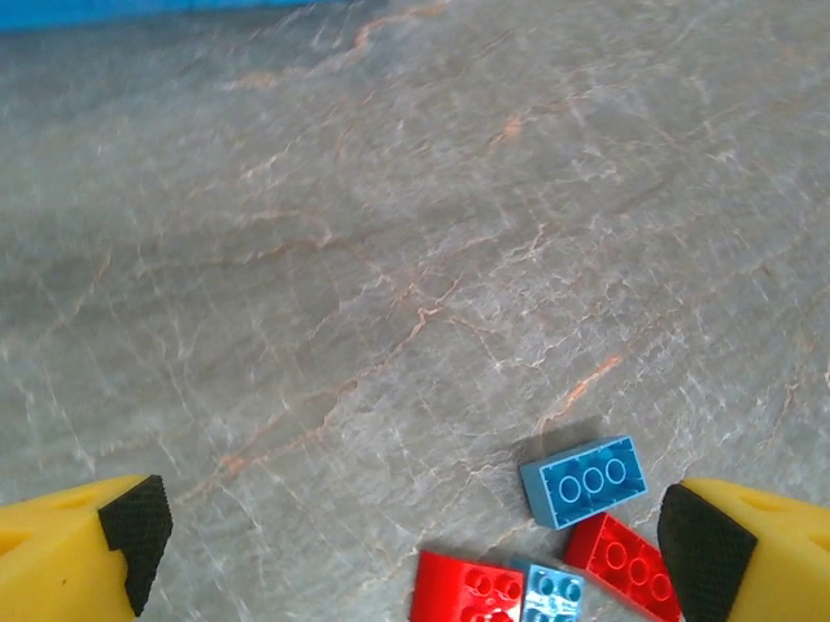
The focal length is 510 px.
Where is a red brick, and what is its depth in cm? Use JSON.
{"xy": [625, 560], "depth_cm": 26.5}
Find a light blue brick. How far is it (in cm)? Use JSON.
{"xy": [586, 480], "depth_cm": 27.8}
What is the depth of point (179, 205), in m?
0.255
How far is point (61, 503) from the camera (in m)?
0.078
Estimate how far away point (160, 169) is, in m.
0.256
